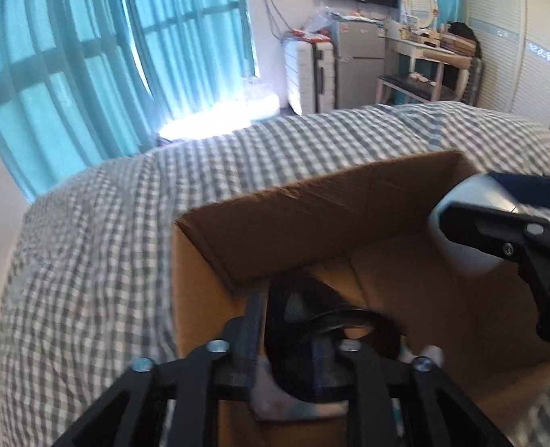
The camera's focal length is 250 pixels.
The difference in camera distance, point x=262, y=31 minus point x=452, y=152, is 1379 mm.
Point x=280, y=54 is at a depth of 1686 mm.
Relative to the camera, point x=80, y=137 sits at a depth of 777 mm.
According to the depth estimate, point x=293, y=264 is 214 mm from the camera.
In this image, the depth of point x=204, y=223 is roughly 146 mm.
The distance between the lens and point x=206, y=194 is 297 mm.
